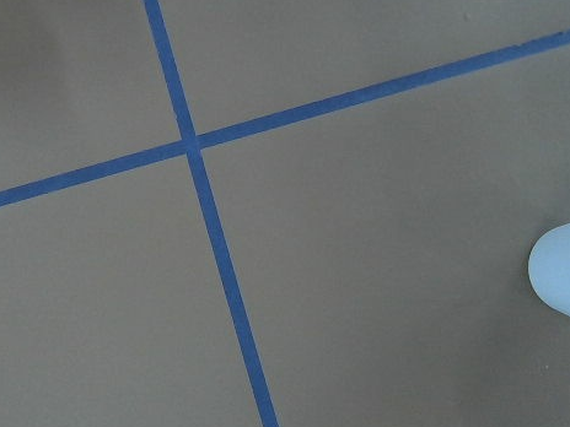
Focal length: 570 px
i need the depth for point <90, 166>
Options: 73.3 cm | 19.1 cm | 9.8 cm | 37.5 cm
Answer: 37.5 cm
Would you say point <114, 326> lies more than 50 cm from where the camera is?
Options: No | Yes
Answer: No
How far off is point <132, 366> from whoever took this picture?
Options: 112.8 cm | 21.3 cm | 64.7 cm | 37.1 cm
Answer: 37.1 cm
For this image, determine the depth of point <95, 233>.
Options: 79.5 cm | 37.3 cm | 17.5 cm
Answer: 37.3 cm
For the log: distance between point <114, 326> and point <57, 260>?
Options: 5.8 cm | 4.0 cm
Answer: 5.8 cm
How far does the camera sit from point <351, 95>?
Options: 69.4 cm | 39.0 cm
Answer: 39.0 cm
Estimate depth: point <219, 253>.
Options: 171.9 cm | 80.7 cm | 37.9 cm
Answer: 37.9 cm
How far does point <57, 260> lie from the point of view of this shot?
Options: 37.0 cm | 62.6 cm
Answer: 37.0 cm
